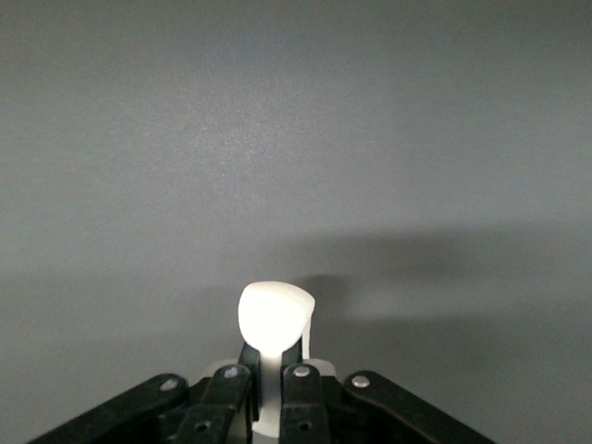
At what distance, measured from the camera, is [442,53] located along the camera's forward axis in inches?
8.12

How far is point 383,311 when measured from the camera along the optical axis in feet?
0.715

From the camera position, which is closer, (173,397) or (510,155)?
(173,397)

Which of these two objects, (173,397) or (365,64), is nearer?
(173,397)

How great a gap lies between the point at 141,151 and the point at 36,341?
0.145m

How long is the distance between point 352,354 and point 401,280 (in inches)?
2.17

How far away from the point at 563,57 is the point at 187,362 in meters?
0.289

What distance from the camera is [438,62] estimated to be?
8.13 inches

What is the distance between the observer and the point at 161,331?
0.749 ft

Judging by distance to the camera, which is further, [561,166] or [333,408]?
[561,166]

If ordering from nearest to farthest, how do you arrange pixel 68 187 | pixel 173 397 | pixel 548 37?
pixel 173 397 < pixel 548 37 < pixel 68 187

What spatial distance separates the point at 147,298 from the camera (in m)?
0.228

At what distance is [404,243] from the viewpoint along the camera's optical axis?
214 millimetres

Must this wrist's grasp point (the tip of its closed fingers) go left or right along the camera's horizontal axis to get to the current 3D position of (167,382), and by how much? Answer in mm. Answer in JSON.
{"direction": "left", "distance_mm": 31}

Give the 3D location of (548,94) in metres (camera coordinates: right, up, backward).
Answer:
(0.143, 0.075, -0.204)

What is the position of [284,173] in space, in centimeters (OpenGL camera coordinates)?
(-0.9, 3.2, -21.7)

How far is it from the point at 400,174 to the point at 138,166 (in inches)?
6.34

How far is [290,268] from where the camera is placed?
0.722 ft

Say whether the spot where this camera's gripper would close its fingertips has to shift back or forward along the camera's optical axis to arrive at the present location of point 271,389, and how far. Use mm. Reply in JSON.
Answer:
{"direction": "back", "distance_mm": 31}

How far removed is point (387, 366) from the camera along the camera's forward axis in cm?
22.0

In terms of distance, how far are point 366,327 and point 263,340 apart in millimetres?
102

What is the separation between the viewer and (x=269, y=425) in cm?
13.7

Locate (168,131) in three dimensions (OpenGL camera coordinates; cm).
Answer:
(-8.0, 5.8, -22.0)

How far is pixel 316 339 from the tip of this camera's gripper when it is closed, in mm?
62

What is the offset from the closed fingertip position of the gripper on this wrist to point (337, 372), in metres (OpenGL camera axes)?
(0.034, -0.029, -0.059)

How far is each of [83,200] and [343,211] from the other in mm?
164

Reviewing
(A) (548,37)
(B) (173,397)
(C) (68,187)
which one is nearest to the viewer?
(B) (173,397)
